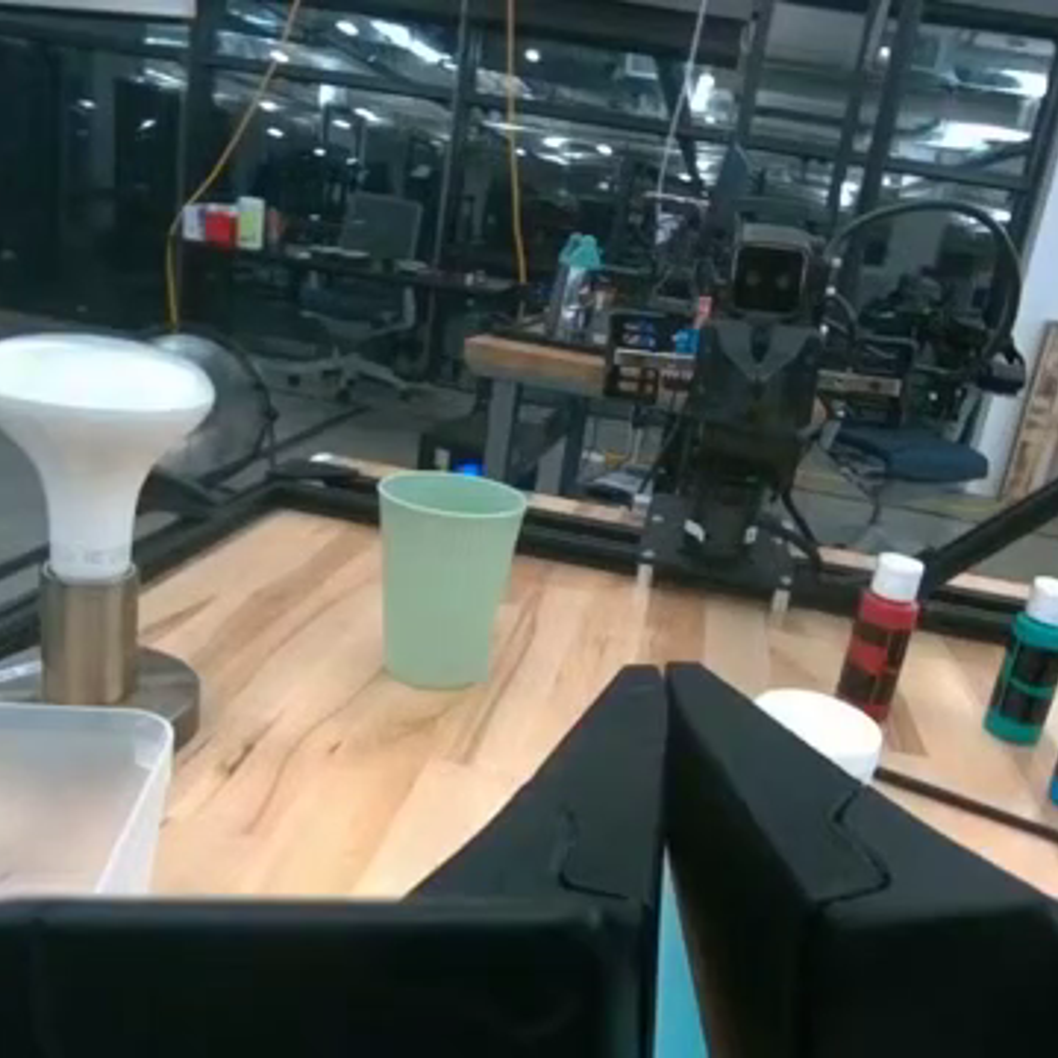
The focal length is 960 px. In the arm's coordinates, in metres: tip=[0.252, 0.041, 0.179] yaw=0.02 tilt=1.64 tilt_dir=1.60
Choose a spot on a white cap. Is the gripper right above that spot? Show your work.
White cap: at (827, 721)
Spot straight below the gripper: below the picture
Offset right in the picture ≈ 0.047 m
Offset up in the picture ≈ 0.084 m
Picture right, in the arm's axes = (cos(yaw), sin(yaw)) = (cos(0.02), sin(0.02)) = (1.000, 0.020)
Picture up, in the arm's axes = (-sin(yaw), cos(yaw)) = (-0.020, 1.000)
Move = offset right · picture right + offset up · picture up = 0.047 · (1.000, 0.020) + 0.084 · (-0.020, 1.000) = (0.045, 0.085) m
Target = tip + move = (0.252, 0.041) + (0.045, 0.085) = (0.297, 0.126) m
Length of the move = √(0.045² + 0.085²) = 0.096 m
Lined up (within 0.02 m)? 0.096 ≥ 0.02, so no
